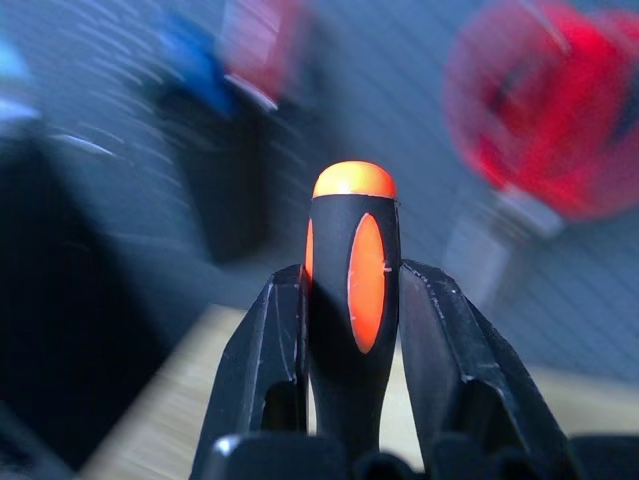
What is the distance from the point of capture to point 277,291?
0.09m

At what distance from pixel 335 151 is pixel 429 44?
0.10m

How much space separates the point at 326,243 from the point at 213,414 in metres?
0.05

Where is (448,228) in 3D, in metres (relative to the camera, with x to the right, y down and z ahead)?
(0.097, -0.010, 0.294)

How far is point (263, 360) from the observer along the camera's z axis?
0.224 ft

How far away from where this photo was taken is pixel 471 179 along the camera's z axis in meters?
0.27

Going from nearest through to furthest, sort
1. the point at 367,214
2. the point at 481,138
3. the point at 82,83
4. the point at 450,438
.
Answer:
the point at 450,438
the point at 367,214
the point at 481,138
the point at 82,83

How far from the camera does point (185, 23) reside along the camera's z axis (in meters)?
0.27

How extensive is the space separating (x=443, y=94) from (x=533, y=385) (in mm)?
215

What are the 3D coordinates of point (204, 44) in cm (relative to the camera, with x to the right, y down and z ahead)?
(-7.3, -12.6, 24.9)

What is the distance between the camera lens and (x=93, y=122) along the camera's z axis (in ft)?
1.30

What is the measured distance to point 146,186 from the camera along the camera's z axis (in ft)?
1.39

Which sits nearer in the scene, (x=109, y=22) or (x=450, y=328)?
(x=450, y=328)

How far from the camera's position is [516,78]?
211mm

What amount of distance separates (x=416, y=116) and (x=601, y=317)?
19.9 centimetres

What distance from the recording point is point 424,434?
7.9 cm

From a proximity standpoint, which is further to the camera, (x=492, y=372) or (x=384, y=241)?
(x=384, y=241)

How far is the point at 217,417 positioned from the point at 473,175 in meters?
0.25

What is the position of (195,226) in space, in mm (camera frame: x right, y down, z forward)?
(-87, -11, 277)

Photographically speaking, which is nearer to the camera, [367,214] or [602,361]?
[367,214]

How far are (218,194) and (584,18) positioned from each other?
0.22 meters

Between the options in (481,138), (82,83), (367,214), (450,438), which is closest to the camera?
(450,438)

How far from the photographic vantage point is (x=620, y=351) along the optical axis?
0.29 metres
